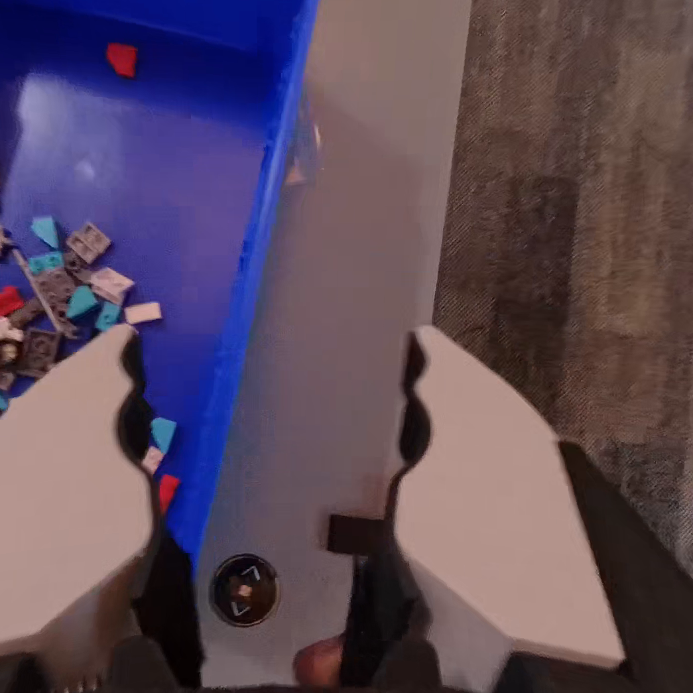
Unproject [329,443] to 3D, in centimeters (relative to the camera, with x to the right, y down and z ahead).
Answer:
(-1.1, 5.1, 27.6)

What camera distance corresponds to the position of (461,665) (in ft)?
0.225

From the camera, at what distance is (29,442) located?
0.082m

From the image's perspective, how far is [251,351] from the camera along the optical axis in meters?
0.275

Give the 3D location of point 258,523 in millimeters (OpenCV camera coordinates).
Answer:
(-46, 90, 265)

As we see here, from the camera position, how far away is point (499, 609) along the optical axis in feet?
0.219

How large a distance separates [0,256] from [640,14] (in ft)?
4.518

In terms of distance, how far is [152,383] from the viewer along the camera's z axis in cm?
26.1

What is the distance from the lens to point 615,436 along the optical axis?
1.071 m

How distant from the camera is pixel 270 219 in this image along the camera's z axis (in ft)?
0.593

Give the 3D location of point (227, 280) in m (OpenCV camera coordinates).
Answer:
(-0.064, -0.034, 0.274)

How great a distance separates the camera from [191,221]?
27.5 centimetres

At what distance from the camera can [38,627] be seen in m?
0.057
